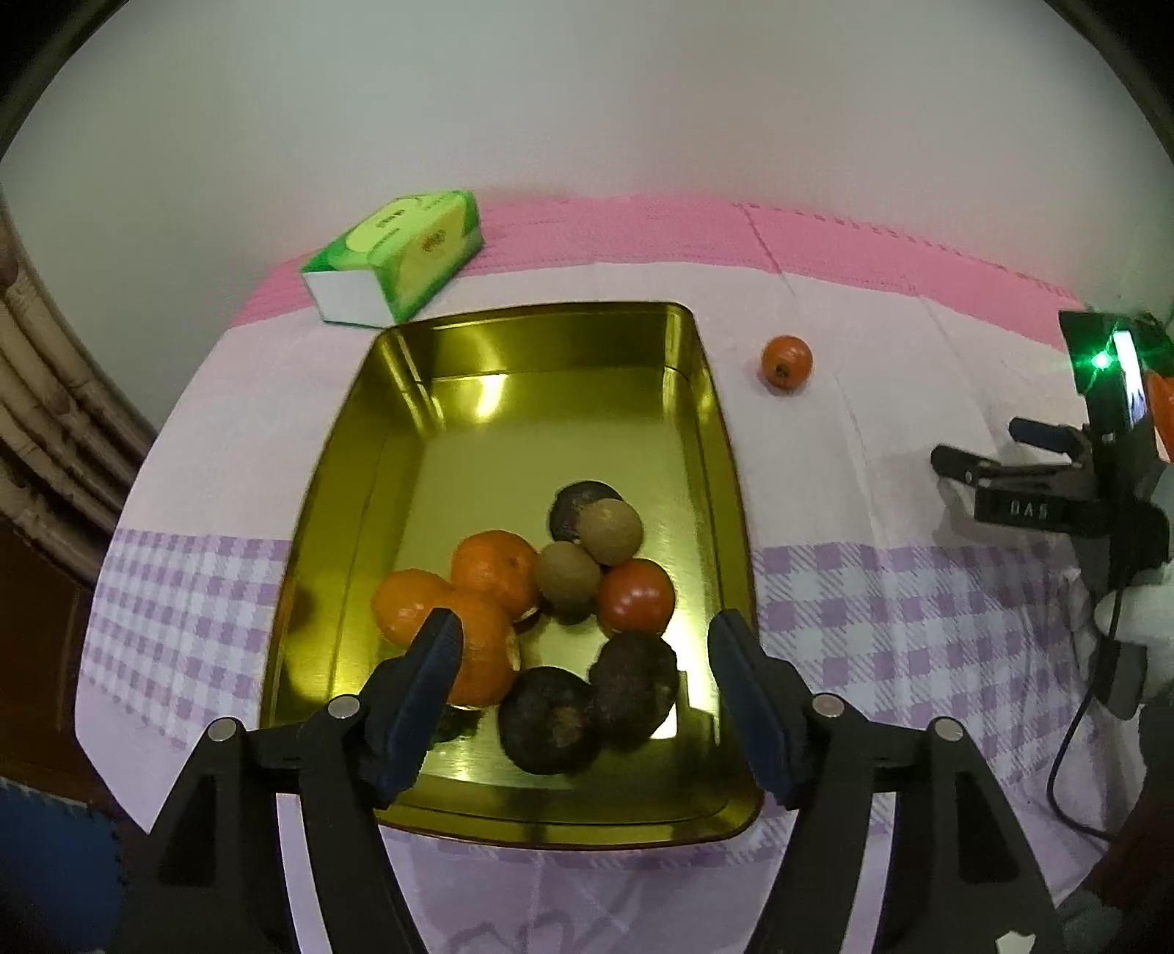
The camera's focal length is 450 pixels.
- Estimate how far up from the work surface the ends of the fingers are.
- Approximately 0.055 metres
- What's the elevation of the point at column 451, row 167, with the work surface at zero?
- Approximately 0.060 metres
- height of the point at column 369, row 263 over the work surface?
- Approximately 0.059 metres
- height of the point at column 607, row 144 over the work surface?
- Approximately 0.066 metres
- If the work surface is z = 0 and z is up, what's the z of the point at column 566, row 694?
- Approximately 0.025 metres
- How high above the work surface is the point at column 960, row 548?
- Approximately 0.000 metres
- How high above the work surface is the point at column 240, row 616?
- Approximately 0.000 metres
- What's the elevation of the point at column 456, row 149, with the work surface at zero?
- Approximately 0.081 metres
